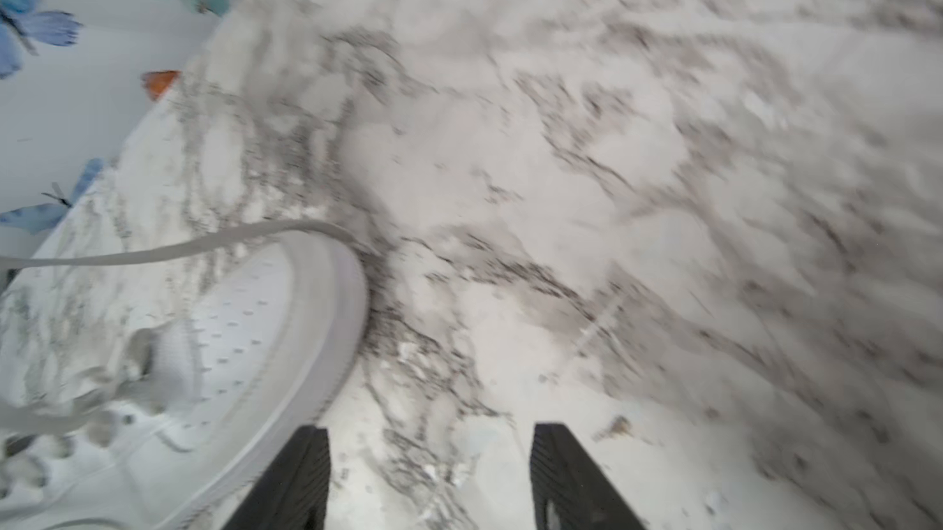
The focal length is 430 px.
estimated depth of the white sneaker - 0.170 m
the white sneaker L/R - Left
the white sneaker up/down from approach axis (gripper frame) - Down by 0.090 m
